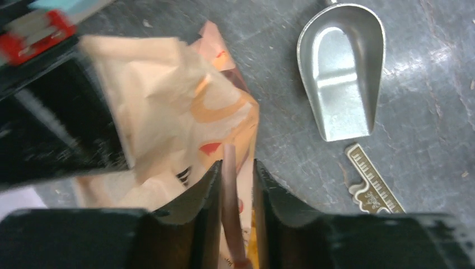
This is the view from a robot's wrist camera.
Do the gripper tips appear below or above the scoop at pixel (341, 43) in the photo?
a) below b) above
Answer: a
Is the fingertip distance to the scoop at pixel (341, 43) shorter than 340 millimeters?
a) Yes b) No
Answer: a
